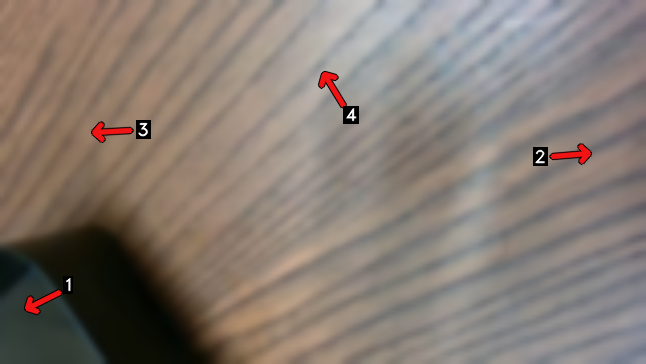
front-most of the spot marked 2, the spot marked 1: the spot marked 2
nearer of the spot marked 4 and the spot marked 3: the spot marked 4
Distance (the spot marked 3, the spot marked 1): 97 millimeters
